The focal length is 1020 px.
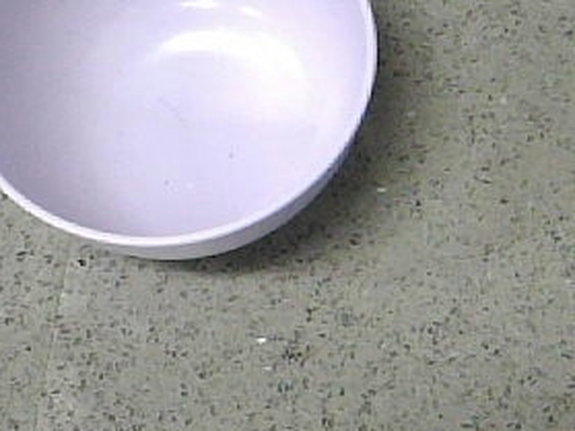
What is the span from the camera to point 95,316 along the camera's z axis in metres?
0.356

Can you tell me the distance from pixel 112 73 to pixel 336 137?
0.309 feet

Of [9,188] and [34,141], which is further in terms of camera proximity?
[34,141]

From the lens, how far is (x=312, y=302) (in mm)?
350

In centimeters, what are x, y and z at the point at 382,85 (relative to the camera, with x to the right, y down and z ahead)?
(3.5, -4.8, 38.3)

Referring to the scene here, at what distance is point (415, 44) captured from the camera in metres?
0.389

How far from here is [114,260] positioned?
363 mm

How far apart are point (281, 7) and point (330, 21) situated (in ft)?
0.086

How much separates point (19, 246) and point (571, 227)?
0.195 meters

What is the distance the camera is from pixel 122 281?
1.181 ft

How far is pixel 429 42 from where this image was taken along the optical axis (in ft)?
1.277

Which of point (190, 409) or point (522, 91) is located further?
point (522, 91)

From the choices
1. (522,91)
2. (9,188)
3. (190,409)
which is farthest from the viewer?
(522,91)

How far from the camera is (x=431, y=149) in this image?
0.370 metres

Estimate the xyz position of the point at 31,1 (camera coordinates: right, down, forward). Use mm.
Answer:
(-86, -72, 359)

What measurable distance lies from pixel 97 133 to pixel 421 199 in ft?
0.384

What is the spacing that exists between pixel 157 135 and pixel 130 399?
9.5 centimetres

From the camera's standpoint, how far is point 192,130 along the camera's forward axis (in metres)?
0.372

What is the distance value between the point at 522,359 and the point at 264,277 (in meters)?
0.092

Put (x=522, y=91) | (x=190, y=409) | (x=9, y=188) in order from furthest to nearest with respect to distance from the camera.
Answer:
(x=522, y=91) → (x=190, y=409) → (x=9, y=188)

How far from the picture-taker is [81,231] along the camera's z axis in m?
0.305

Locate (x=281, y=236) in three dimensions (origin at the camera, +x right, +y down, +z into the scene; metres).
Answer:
(-0.002, 0.007, 0.361)
